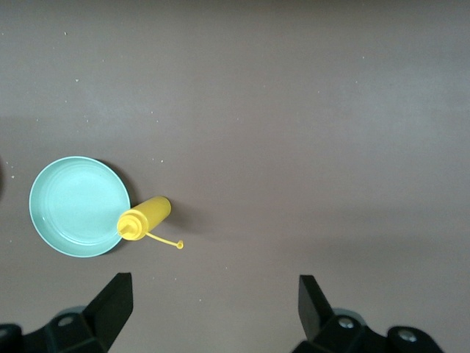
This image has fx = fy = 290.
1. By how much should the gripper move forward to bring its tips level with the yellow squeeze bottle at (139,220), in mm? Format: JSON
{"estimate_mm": 254}
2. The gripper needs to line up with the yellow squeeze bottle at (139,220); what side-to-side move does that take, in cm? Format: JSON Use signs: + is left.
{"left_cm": 13.0}
